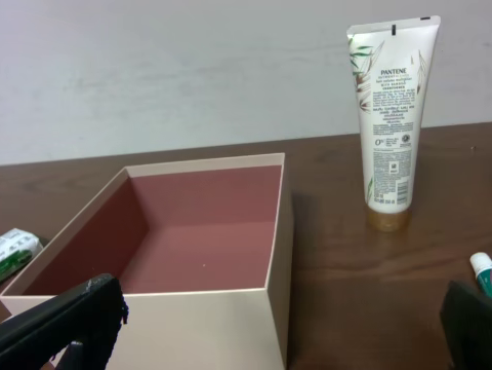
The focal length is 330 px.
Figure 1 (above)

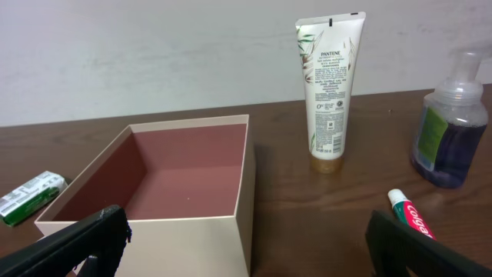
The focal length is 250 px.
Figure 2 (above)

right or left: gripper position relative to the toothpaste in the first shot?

Right

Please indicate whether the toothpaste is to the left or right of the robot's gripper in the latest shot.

Left

